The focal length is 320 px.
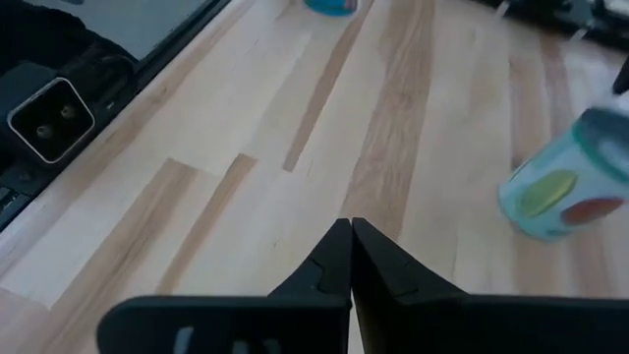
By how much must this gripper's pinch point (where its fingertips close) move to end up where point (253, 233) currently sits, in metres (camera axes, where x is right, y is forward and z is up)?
(-0.056, 0.105, -0.018)

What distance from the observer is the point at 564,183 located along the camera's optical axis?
0.210 m

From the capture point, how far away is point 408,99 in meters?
0.311

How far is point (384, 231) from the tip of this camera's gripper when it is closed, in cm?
12.8

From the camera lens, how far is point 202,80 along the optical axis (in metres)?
0.280

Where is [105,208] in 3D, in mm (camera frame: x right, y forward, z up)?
(-140, 207, -20)

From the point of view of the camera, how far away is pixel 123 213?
207mm

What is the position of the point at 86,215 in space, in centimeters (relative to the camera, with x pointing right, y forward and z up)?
(-14.9, 20.3, -2.4)

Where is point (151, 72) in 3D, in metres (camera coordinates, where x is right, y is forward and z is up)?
(-0.146, 0.274, 0.092)

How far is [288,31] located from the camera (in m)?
0.336

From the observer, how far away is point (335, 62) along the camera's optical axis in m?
0.322

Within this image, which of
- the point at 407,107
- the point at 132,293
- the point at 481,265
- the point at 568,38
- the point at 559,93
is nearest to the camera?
the point at 132,293

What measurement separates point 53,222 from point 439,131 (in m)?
0.301

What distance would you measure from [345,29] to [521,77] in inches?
8.23

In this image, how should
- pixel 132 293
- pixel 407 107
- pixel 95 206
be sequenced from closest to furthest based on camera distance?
pixel 132 293 < pixel 95 206 < pixel 407 107

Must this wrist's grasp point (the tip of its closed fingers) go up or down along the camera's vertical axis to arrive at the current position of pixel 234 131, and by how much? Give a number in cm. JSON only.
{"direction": "up", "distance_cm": 5.7}

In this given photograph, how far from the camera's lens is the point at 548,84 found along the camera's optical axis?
367 mm

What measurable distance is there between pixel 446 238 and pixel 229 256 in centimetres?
15.5

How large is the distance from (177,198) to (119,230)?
1.55 inches

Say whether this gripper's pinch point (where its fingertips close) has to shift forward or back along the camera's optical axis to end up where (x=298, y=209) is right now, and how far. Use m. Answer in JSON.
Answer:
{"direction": "forward", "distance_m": 0.120}

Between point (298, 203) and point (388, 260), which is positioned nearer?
point (388, 260)

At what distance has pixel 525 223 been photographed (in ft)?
0.802

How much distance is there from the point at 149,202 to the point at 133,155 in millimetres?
42

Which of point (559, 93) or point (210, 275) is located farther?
point (559, 93)

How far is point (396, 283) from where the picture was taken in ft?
0.208

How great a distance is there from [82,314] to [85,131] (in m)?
0.120

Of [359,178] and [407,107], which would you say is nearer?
[359,178]
